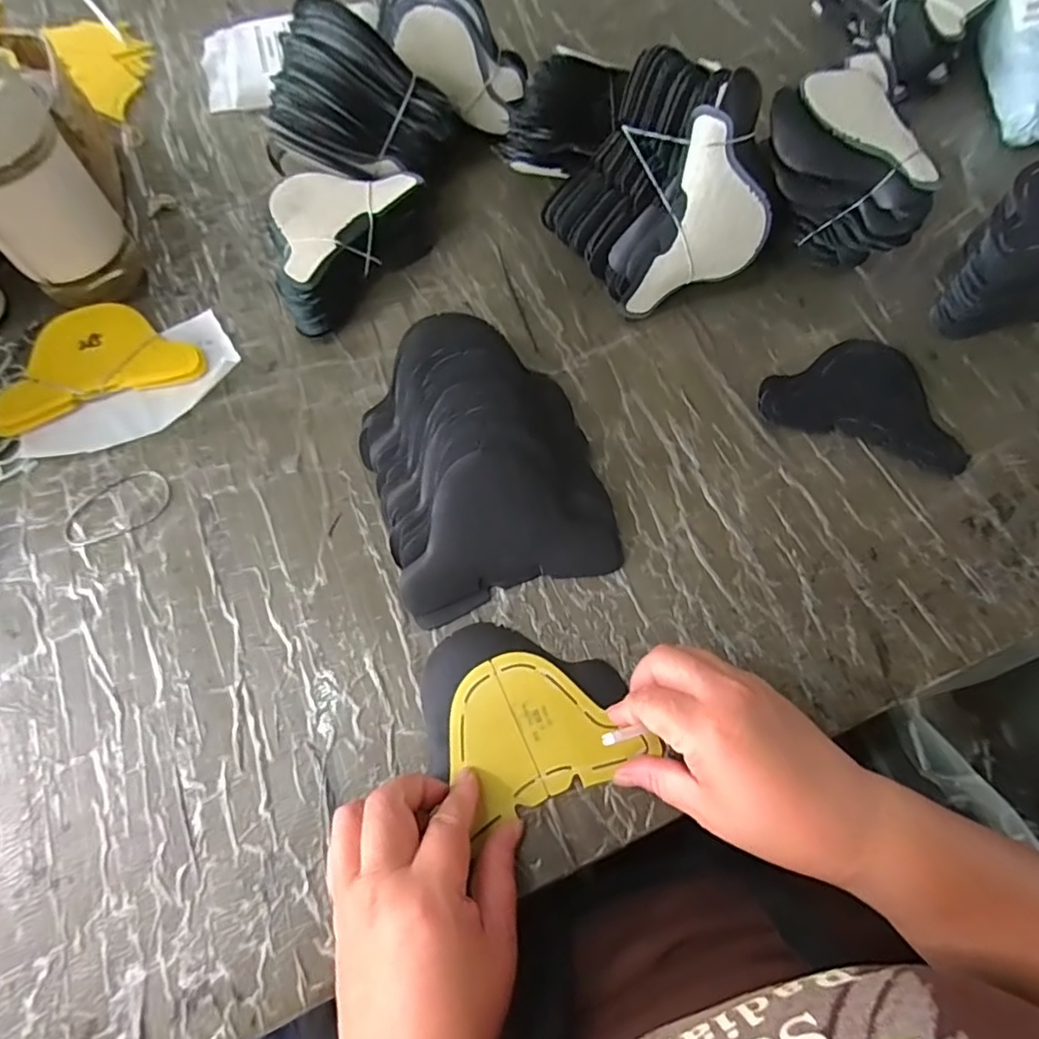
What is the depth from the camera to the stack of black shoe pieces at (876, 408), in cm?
42.7
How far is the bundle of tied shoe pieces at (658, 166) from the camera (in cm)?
43.8
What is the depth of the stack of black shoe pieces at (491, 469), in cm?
39.0
